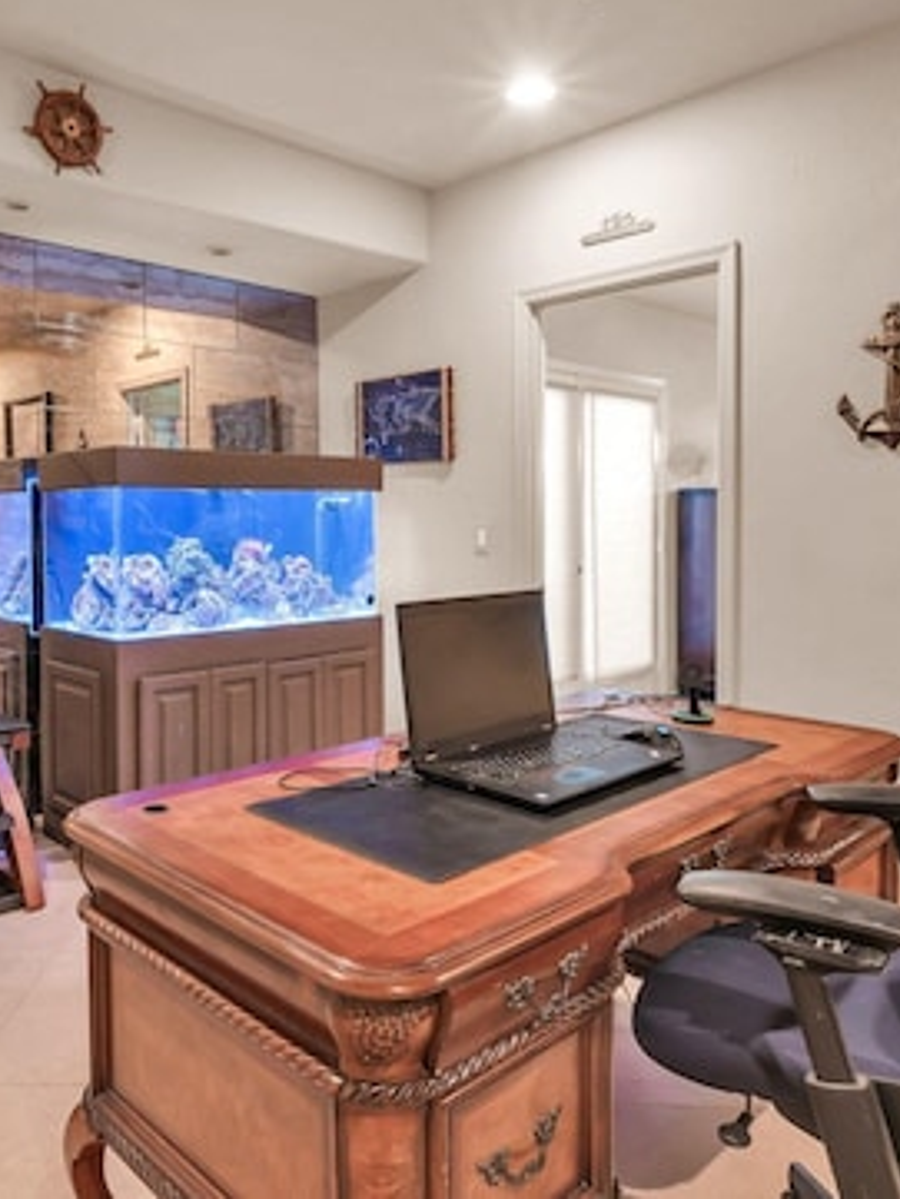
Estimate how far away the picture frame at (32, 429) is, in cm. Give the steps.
Endpoints: (29, 395), (29, 458)
Physical size ≈ 25.3 cm
Apparent size = 458 − 395 = 63 px
Focal length ≈ 920 px
Depth = focal length × physical size ÷ apparent size = 920 × 25.3 ÷ 63 = 369.5 cm
